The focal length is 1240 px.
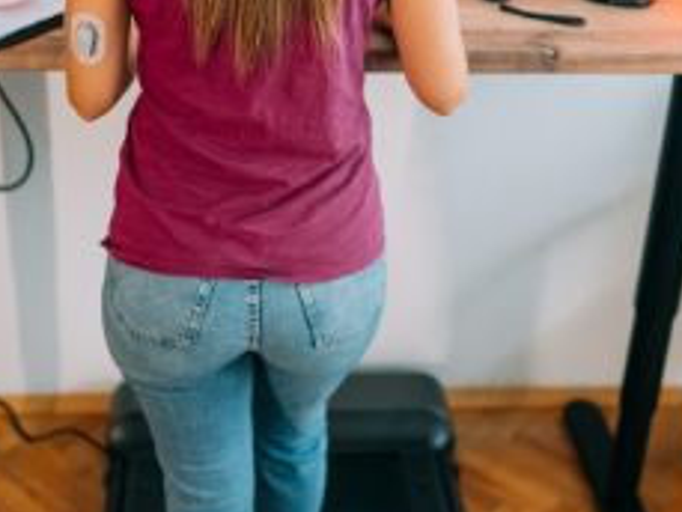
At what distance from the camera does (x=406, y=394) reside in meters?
2.45

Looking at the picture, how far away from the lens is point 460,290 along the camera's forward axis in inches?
98.9

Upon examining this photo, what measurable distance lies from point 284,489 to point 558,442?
0.97m

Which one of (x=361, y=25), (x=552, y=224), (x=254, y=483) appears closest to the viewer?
(x=361, y=25)

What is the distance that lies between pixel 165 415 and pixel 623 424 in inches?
42.0

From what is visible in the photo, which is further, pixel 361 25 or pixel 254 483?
pixel 254 483

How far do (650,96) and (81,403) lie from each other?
129 centimetres

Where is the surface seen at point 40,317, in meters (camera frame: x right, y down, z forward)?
(-0.59, 0.12, 2.45)

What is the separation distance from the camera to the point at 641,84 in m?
2.30

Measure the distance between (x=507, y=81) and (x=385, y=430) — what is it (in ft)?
2.27

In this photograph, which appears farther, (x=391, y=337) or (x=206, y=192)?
(x=391, y=337)

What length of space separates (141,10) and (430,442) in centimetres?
133

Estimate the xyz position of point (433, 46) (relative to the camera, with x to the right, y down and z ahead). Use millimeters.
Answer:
(100, -229, 1335)

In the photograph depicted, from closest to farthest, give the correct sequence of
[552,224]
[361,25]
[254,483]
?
[361,25] → [254,483] → [552,224]

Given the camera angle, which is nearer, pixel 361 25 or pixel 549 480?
pixel 361 25

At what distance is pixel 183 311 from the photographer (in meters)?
1.36

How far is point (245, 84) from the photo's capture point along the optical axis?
1244mm

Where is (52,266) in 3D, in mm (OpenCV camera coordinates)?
(-558, 19, 2386)

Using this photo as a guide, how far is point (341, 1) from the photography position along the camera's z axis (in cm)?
121

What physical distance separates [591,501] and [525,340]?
1.18ft

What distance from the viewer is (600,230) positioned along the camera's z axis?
2.47 metres

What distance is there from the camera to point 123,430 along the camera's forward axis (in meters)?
2.30

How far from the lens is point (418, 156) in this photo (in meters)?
2.33
